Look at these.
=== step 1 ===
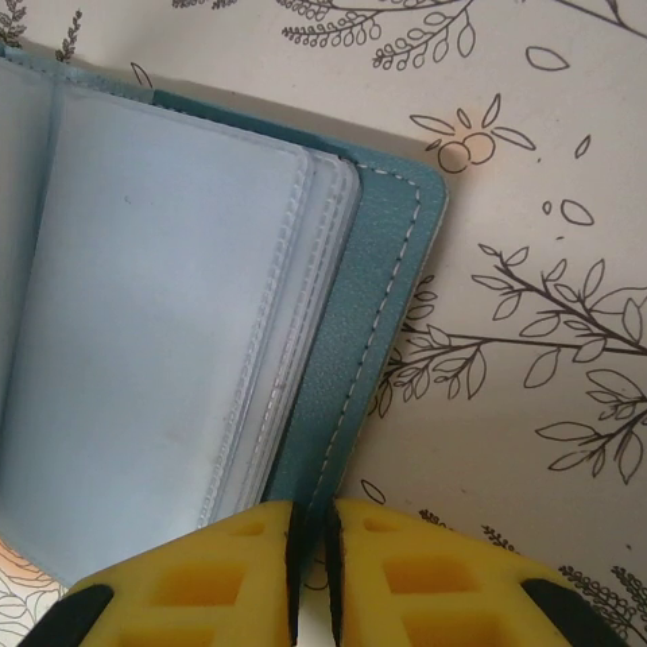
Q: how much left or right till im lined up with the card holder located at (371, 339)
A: right: 0.9 centimetres
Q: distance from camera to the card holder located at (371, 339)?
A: 8.3 centimetres
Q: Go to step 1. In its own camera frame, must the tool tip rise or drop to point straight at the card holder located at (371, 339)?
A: up
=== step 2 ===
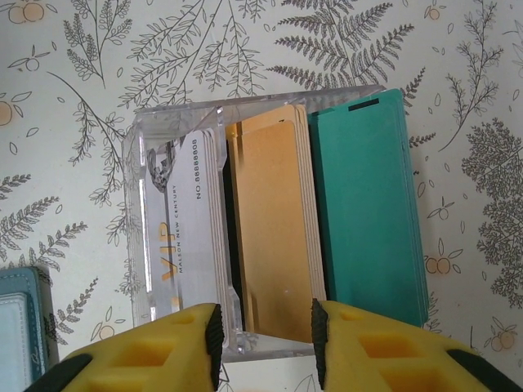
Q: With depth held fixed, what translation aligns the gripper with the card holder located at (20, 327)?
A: left: 11.5 centimetres, down: 4.7 centimetres
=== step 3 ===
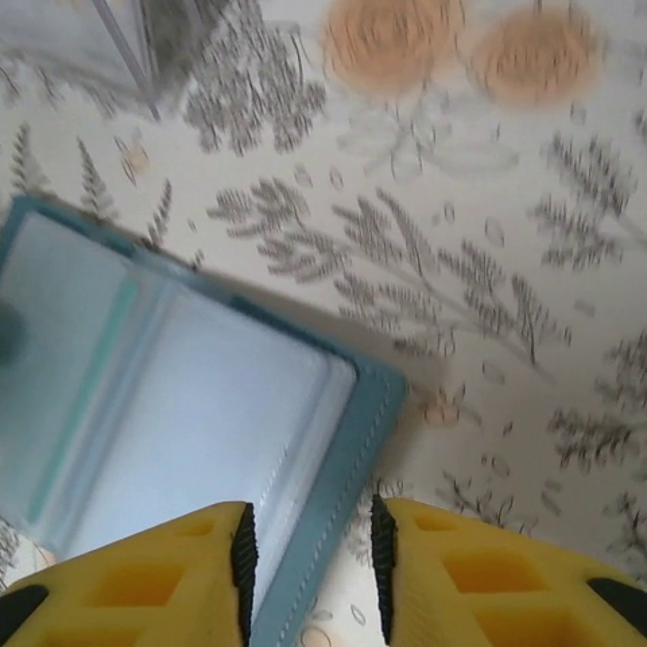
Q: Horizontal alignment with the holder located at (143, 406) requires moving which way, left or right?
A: left
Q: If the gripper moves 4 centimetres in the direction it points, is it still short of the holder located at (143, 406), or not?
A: yes
